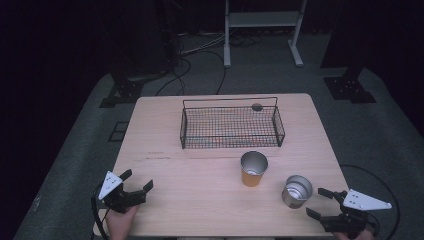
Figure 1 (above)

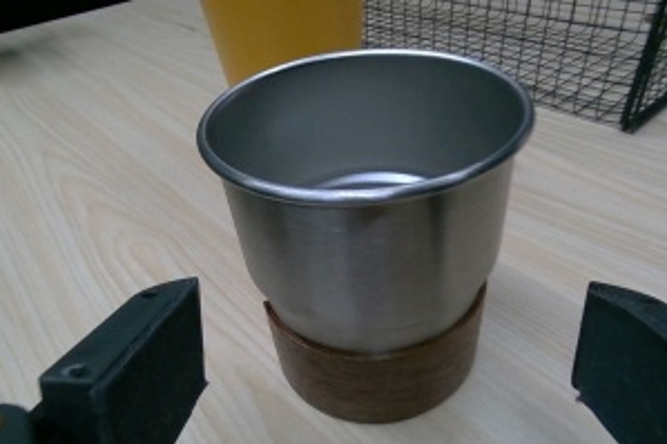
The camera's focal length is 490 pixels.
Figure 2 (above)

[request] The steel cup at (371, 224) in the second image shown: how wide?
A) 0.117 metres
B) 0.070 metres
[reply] B
